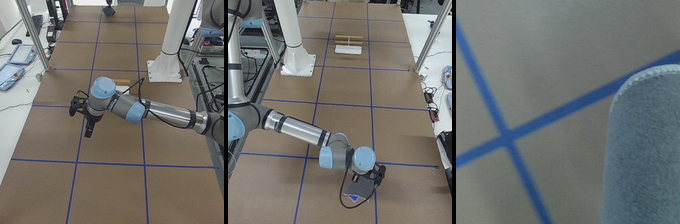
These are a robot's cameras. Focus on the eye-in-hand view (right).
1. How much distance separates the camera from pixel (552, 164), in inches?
Depth: 11.2 in.
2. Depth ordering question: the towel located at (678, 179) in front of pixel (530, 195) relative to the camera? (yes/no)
yes
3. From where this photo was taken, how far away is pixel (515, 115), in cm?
About 29.0 cm.
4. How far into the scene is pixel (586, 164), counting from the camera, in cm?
Looks like 27.9 cm.
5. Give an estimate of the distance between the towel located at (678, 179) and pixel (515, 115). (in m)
Somewhere around 0.169 m.
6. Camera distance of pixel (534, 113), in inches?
Depth: 11.2 in.
